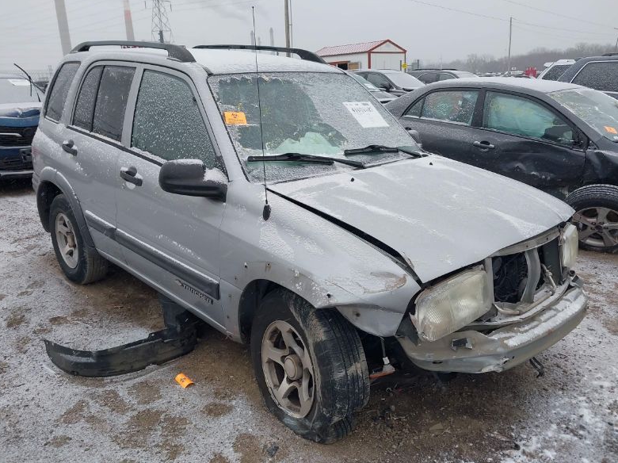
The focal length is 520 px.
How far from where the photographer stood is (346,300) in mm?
2148

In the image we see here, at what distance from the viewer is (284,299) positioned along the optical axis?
2.48 m

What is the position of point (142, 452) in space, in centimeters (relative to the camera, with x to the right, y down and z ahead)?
(-82, 109, 256)

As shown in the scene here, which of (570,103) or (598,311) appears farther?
(570,103)

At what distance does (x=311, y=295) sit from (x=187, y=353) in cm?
153

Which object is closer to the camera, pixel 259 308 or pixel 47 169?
pixel 259 308

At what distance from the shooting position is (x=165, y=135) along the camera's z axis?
3.15 m

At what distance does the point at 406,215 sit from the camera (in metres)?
2.51

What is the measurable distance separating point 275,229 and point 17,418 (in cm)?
179

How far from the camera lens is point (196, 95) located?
298cm

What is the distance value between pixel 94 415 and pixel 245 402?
0.82 metres

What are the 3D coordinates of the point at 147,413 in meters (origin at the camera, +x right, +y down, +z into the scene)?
(-0.88, 1.00, 2.84)

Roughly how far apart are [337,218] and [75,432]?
1772 millimetres

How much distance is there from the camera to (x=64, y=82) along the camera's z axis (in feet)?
14.4

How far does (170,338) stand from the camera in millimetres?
3353

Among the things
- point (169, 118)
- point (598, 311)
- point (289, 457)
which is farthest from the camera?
point (598, 311)

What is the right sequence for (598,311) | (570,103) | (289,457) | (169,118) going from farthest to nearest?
(570,103)
(598,311)
(169,118)
(289,457)

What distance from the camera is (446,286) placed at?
2219 millimetres

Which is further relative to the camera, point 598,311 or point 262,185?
point 598,311

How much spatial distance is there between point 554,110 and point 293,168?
351 centimetres

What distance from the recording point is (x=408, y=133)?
382cm

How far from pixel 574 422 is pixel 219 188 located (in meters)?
2.23

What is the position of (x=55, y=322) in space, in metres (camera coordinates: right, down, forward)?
(-1.90, 0.68, 3.88)
